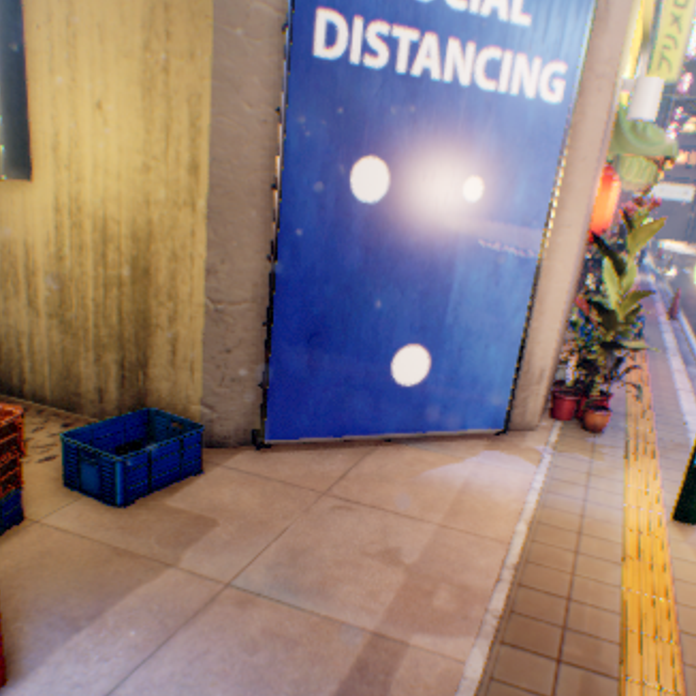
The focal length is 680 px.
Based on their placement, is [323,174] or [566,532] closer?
[566,532]

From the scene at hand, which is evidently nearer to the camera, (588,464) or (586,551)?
(586,551)

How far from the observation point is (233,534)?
4.63 meters

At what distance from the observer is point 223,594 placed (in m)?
3.93

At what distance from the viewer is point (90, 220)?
237 inches

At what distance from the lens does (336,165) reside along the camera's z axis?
18.7 ft

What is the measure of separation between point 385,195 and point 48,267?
306 cm

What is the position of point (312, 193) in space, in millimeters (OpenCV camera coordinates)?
(-275, -1178, 5684)

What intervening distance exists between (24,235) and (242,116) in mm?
2338

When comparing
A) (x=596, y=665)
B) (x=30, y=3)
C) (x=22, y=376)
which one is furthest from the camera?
(x=22, y=376)

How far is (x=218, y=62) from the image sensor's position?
5.39 m

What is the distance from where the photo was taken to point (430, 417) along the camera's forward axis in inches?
264

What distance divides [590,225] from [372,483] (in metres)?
4.99

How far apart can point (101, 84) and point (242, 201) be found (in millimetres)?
1406

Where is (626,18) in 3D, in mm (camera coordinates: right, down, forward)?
(2533, -2914, 6703)

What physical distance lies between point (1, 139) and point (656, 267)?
117 ft

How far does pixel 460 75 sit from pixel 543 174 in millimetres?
1206

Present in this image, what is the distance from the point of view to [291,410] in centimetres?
608

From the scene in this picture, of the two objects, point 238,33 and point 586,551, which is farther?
point 238,33

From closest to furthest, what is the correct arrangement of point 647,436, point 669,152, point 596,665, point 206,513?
point 596,665 < point 206,513 < point 647,436 < point 669,152

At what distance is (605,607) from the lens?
4.22m

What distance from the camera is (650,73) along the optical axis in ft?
67.1

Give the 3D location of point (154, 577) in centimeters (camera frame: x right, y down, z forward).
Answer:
(-118, 142, 403)
